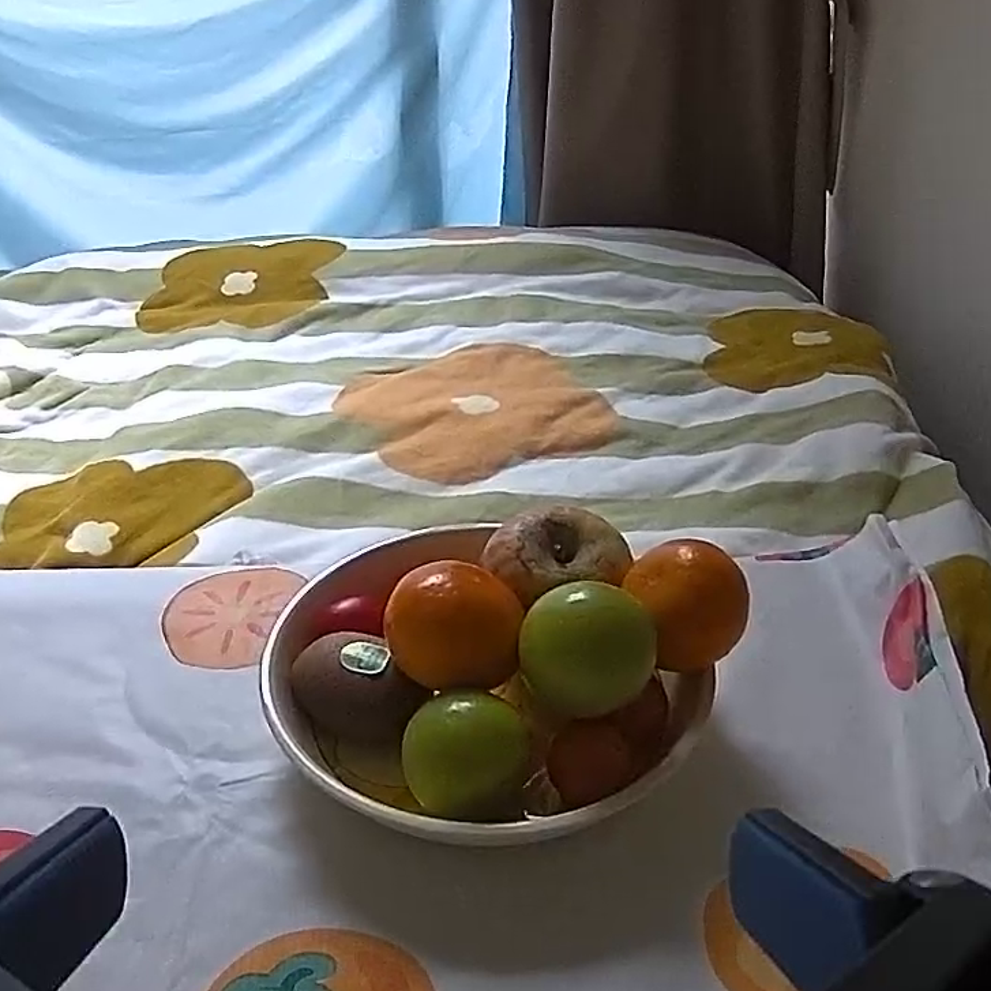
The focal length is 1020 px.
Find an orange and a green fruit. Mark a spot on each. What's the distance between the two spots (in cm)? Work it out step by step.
Orange: pixel (449, 619), depth ≈ 41.0 cm
Green fruit: pixel (585, 637), depth ≈ 39.1 cm
Difference across the image ≈ 5.3 cm
Depth difference = 41.0 - 39.1 = 1.9 cm
Total distance = √(difference across the image² + depth difference²) = √(5.3² + 1.9²) = 5.6 cm
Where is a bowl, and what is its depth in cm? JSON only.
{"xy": [282, 649], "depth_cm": 45.9}
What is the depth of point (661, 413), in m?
1.037
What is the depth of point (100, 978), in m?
0.360
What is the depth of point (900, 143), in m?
1.205
